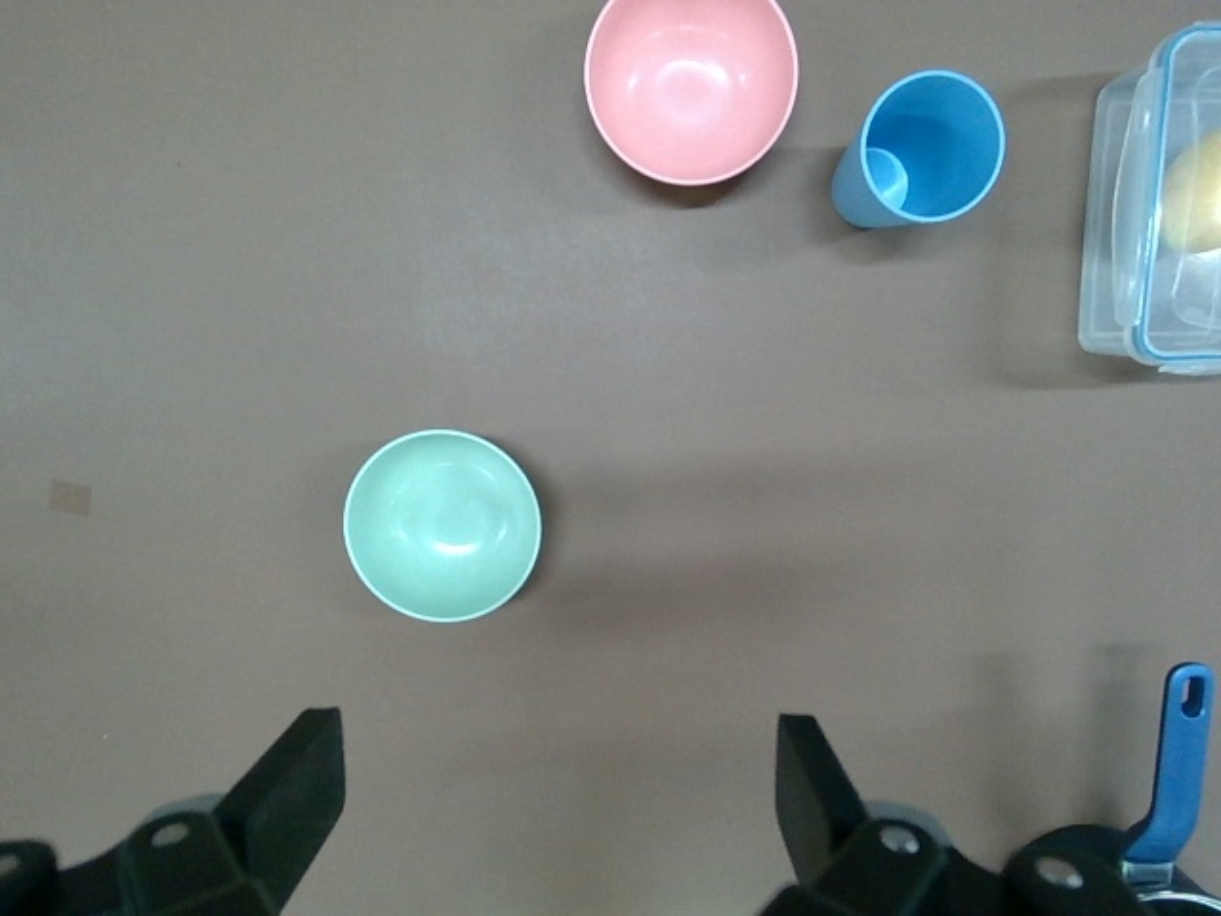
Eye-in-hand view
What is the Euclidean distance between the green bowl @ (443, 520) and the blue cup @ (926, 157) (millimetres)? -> 421 millimetres
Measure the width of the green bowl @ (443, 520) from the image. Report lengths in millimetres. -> 136 millimetres
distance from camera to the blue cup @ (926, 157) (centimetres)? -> 48.9 centimetres
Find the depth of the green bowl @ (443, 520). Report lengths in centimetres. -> 55.1 centimetres
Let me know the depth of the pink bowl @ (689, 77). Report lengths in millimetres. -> 503 millimetres
